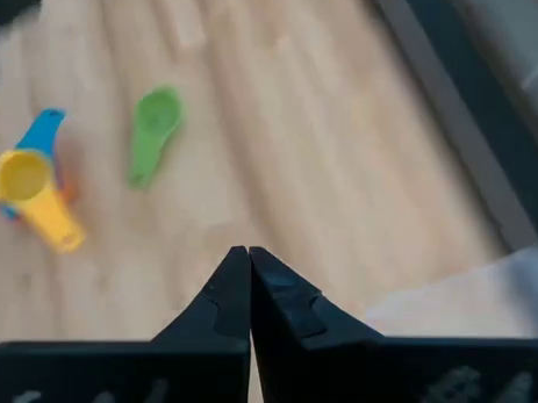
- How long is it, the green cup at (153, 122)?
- around 12.6 cm
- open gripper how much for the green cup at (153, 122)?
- around 5.0 cm
